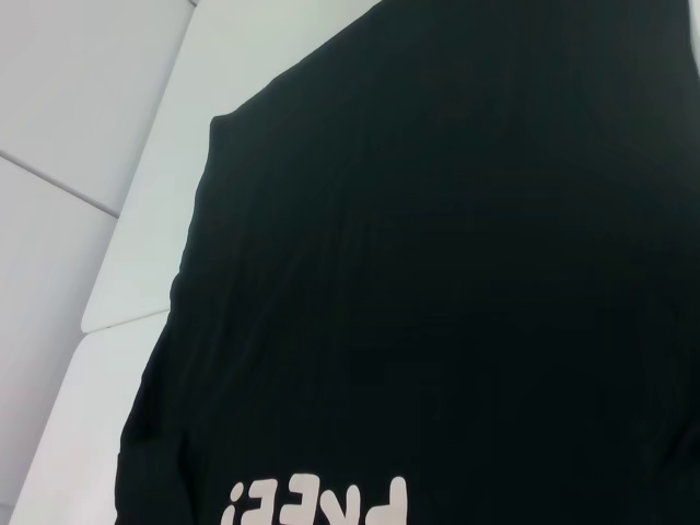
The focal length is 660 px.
Can you estimate how far the spot at column 59, row 491 is from the spot at column 494, row 279? In centimeters, please.
51.6 centimetres
Distance from the spot at column 317, row 277 to the spot at column 531, row 108? In centimeters, please.
20.1 centimetres
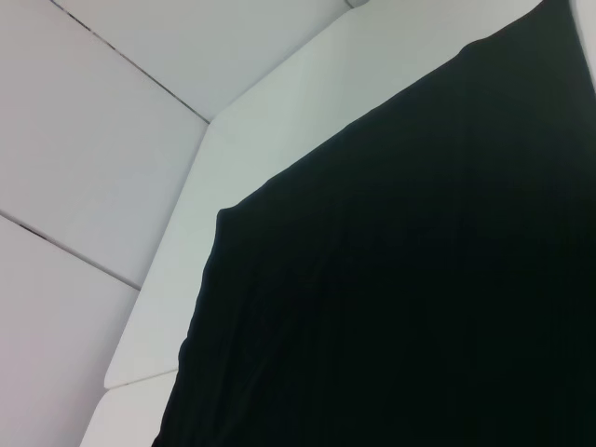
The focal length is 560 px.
Can you estimate how far the spot at column 73, row 253 is from the spot at column 109, row 353? In centimeters, please.
16.4 centimetres
Distance from the spot at column 455, row 162 to the spot at column 88, row 218? In centimeters, please.
63.1 centimetres
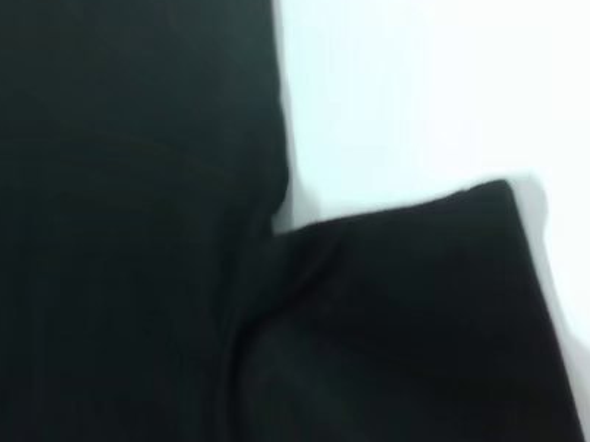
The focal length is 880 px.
Can you estimate how far the spot at column 516, row 252 is from the spot at column 30, row 245? In centimeters, please.
19.8 centimetres
Distance from the spot at column 316, row 215 to the spot at column 0, row 381? In centimeters, please.
14.4 centimetres
